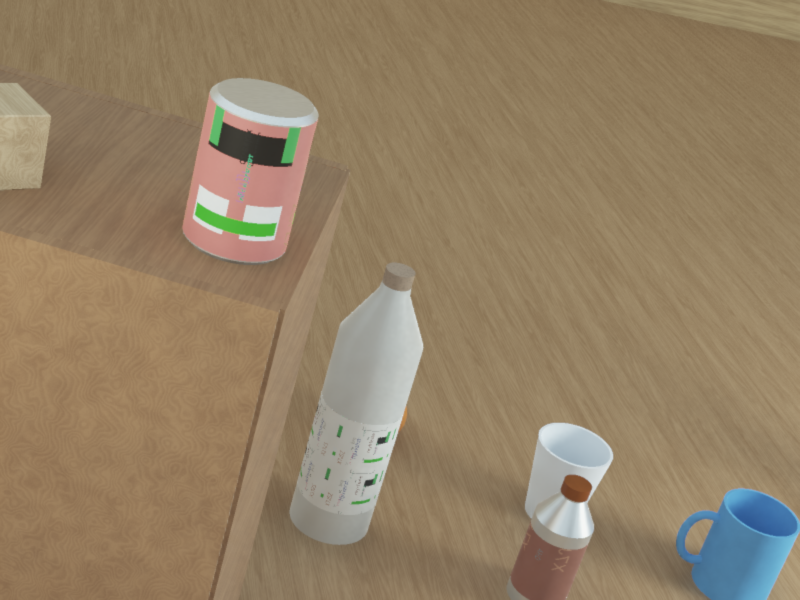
Comparing the mug at (741, 548) with the can at (249, 170), the nearer to the camera is the can.
Between the cup at (571, 450) and the bottle at (554, 544), the object deeper in the scene is the cup.
The camera depth at point (320, 161) is 113 centimetres.
The distance from the bottle at (554, 544) to the can at (249, 170) is 65 centimetres.
